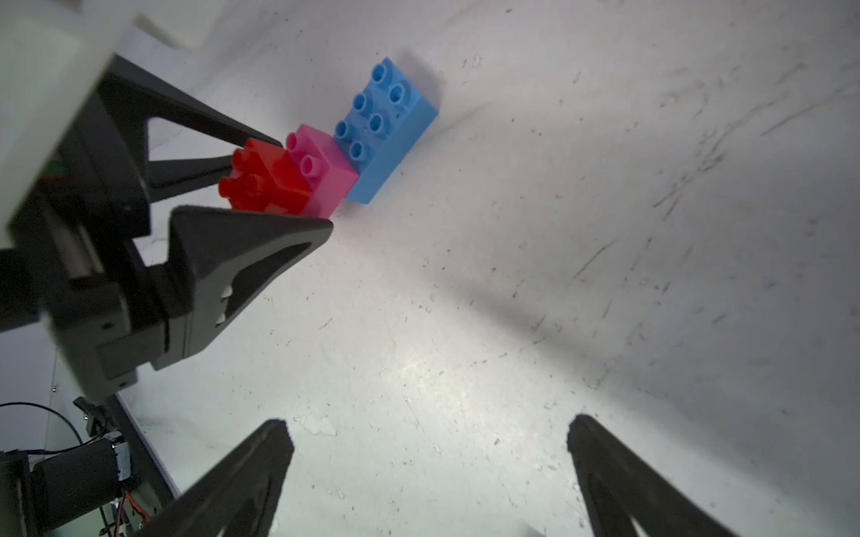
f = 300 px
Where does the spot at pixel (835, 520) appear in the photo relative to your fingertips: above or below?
below
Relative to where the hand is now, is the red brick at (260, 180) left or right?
left
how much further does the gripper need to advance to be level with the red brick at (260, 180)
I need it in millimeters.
76 mm
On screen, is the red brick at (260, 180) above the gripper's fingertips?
yes
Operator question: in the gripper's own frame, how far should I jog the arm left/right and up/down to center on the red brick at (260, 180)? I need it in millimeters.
76 mm left; 57 mm up
